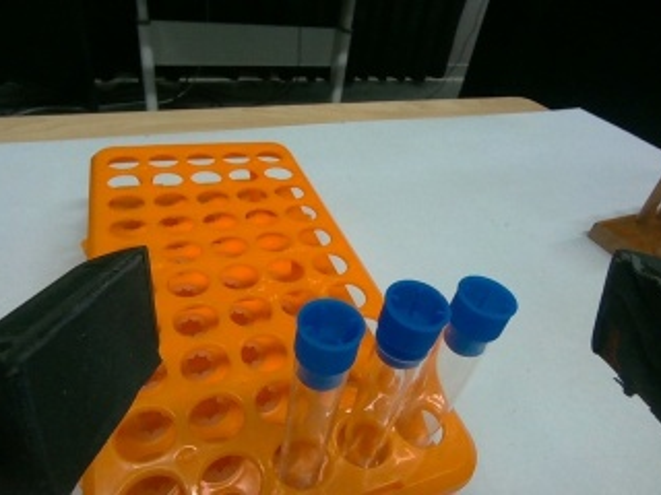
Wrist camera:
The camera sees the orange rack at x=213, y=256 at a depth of 0.216 m.
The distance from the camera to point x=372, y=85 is 2.518 m.
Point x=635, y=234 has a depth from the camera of 0.361 m.
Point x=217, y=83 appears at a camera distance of 2.166 m.
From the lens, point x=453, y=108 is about 0.638 m away.
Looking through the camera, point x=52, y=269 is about 0.258 m away.
